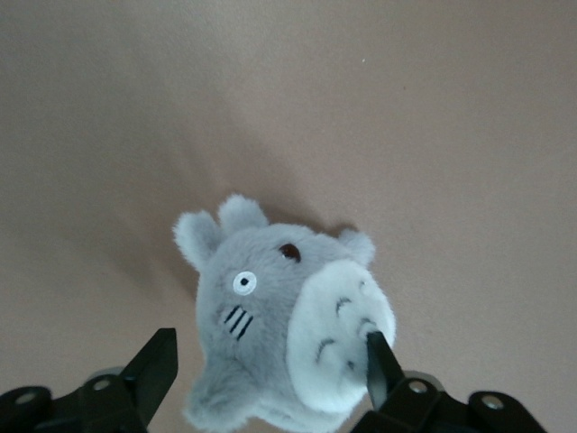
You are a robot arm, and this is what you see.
Q: Could you estimate how far the surface at (346, 131) is from the camera?
A: roughly 18.3 centimetres
Q: Looking at this photo, what's the depth of the surface at (50, 381)?
A: roughly 18.9 centimetres
Q: camera to the white belly at (323, 329) distance pls
A: roughly 14.0 centimetres
Q: Under 32 centimetres from the camera, the surface at (383, 253)? Answer yes or no.
A: yes
Q: From this vantage point, how far off is the surface at (409, 121)?
A: roughly 18.5 centimetres
Q: What's the z-distance of the surface at (428, 234) from the camera?
A: roughly 19.7 centimetres
Q: So is the surface at (189, 115) further from the camera than 41 centimetres, would you say? Answer yes or no.
A: no
Q: Tell me how far it is between the surface at (428, 234) and the white belly at (323, 329).
A: roughly 9.3 centimetres
